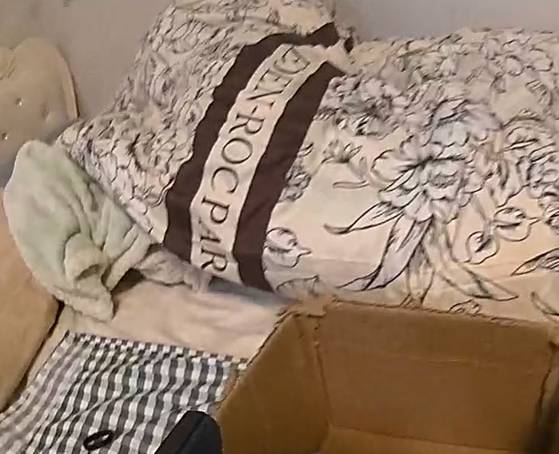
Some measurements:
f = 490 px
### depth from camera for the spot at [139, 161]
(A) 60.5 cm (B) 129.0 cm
A

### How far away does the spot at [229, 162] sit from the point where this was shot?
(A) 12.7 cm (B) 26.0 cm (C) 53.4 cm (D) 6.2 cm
C

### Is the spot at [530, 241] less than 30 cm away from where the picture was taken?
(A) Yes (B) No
B

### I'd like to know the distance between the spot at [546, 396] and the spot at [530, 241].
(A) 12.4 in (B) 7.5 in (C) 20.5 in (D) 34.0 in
B

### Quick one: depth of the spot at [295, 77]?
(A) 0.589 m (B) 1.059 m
A

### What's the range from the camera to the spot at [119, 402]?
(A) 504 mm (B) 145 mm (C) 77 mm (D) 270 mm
A

